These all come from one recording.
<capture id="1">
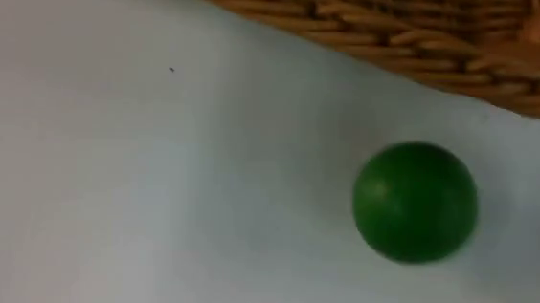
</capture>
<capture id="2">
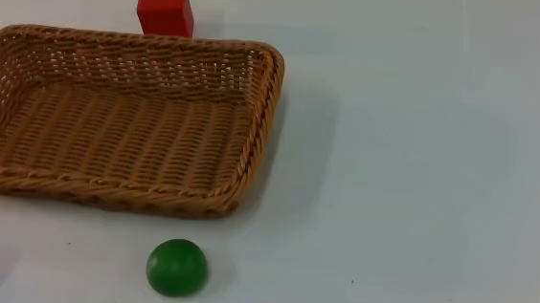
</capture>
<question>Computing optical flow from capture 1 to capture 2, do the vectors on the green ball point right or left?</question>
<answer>Left</answer>
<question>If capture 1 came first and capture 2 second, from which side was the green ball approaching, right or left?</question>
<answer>Right</answer>
